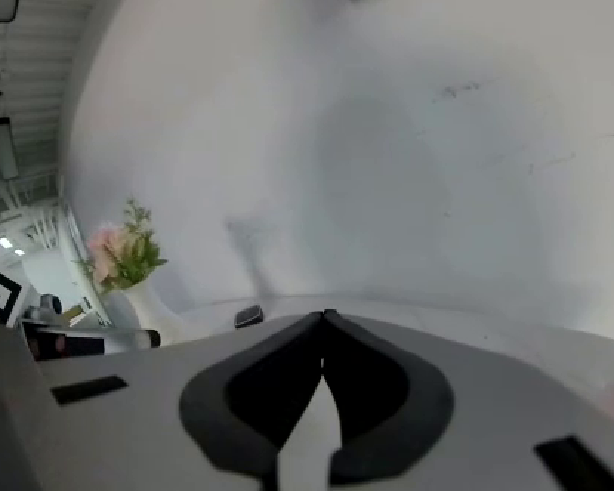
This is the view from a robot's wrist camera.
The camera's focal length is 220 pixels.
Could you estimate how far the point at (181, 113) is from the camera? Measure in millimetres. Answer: About 512 millimetres.
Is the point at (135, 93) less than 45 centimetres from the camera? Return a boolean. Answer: False
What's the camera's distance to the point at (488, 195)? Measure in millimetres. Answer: 285 millimetres.
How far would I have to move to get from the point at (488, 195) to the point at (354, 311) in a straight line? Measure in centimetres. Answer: 31.7 centimetres
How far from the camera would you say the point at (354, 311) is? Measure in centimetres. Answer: Roughly 43.1 centimetres from the viewpoint.
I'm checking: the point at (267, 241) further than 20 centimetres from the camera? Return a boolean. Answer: True
